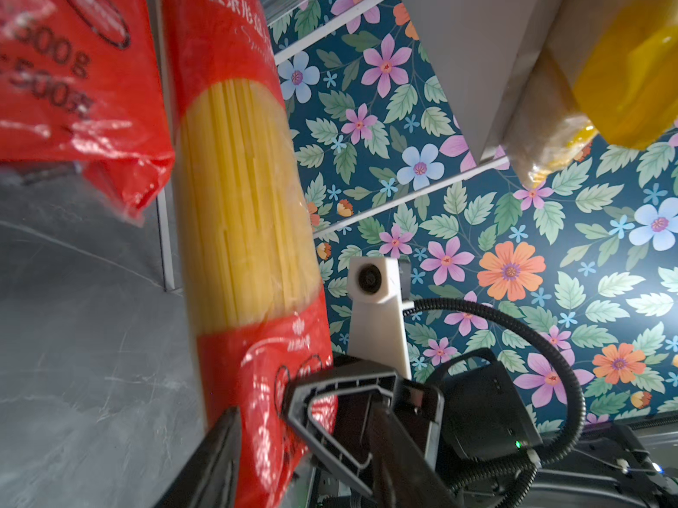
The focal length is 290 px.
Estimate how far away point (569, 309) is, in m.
0.585
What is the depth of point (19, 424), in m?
0.179
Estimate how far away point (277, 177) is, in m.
0.138
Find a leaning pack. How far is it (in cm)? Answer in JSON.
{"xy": [242, 195], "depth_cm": 12.5}
